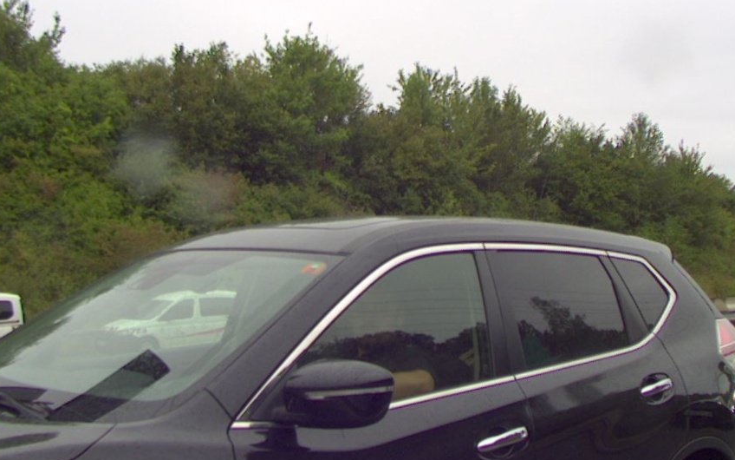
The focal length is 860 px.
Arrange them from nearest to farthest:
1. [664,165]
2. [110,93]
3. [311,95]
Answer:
[110,93]
[311,95]
[664,165]

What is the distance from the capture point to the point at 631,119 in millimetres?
64667

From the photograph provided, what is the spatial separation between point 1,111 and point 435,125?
75.7 feet

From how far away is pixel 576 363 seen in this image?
458 cm

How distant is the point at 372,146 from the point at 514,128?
15.0 metres

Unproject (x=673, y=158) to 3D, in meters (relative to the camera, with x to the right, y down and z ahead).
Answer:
(21.66, -4.85, 62.66)

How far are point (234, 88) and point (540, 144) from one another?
27.1m

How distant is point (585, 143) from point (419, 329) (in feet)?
190

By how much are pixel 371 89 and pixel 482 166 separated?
7778mm

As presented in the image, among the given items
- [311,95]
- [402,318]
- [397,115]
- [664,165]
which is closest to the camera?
[402,318]

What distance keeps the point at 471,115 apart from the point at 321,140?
1750 cm

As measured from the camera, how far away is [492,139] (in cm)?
5470

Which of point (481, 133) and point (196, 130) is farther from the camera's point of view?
point (481, 133)

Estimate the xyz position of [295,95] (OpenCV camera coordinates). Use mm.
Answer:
(-3486, -6169, 41330)

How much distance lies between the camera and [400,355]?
14.3ft

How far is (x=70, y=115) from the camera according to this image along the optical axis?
36565 millimetres

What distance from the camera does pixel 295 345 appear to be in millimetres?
3751

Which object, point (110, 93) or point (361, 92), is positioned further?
point (361, 92)

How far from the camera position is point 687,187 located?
66246mm

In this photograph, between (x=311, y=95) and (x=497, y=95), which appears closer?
(x=311, y=95)

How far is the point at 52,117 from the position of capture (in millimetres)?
35130

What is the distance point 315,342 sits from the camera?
3.66 m

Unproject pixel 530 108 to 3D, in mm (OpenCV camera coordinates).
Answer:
(10818, -7848, 58790)
